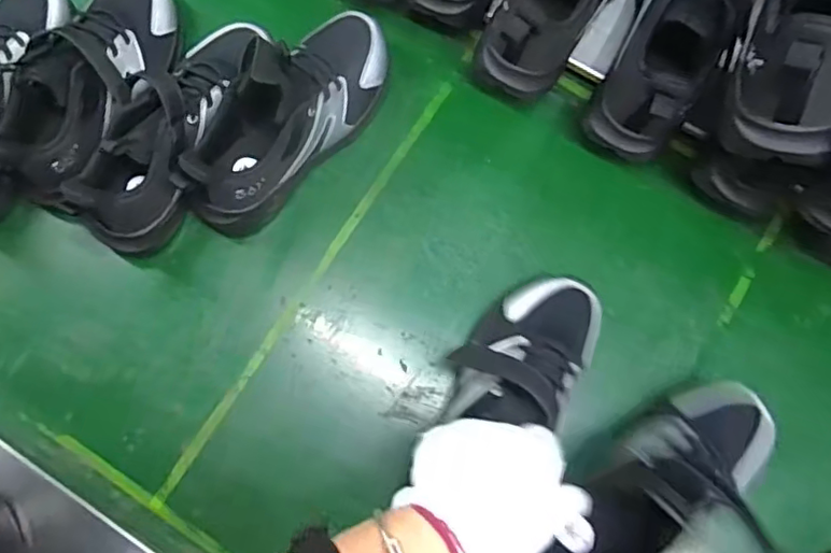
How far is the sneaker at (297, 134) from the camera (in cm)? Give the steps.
Edges: (376, 22), (191, 208)
Real span across the view ≈ 22.8 cm
Span in the image = sqrt((376 - 191)^2 + (208 - 22)^2) = 262 px
Focal length ≈ 640 px
Distance = focal length * real span / span in the image = 640 * 22.8 / 262 = 55.7 cm
